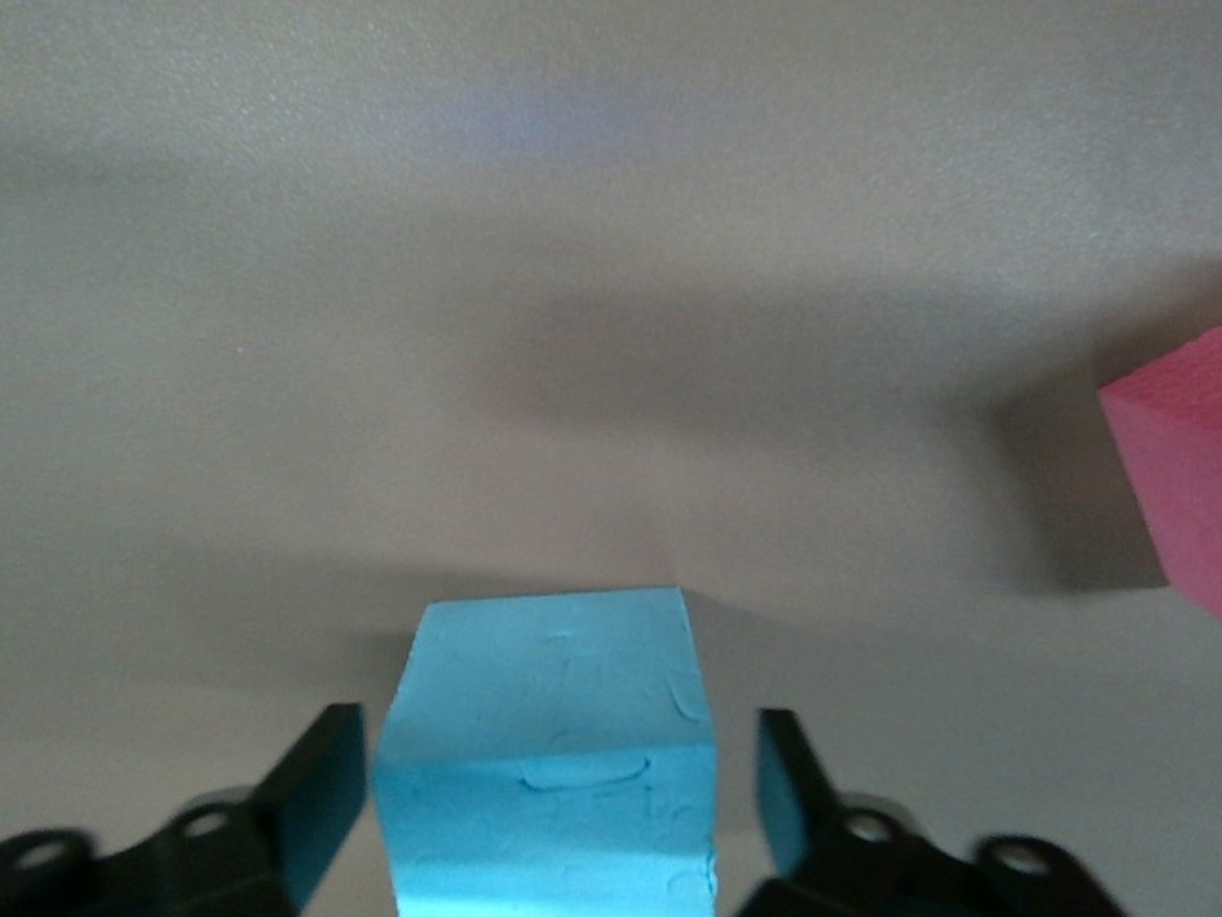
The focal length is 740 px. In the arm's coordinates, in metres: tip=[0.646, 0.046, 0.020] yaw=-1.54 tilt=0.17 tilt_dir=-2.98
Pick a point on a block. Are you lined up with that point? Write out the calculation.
Block: pixel (548, 755)
Spot straight below the gripper: (567, 730)
Error right in the image ≈ -0.001 m
Error up in the image ≈ 0.018 m, ignoring height (the point only appears below the landing spot because of the viewpoint)
Image right, in the arm's axes = (cos(yaw), sin(yaw)) = (cos(-1.54), sin(-1.54)) = (0.031, -1.000)
Image up, in the arm's axes = (-sin(yaw), cos(yaw)) = (1.000, 0.031)
Move = error right × image right + error up × image up = -0.001 × (0.031, -1.000) + 0.018 × (1.000, 0.031) = (0.018, 0.002) m
New position = tip + move = (0.646, 0.046) + (0.018, 0.002) = (0.664, 0.048) m
Distance to move = √(0.018² + 0.002²) = 0.018 m
Lined up (within 0.02 m)? 0.018 < 0.02, so yes
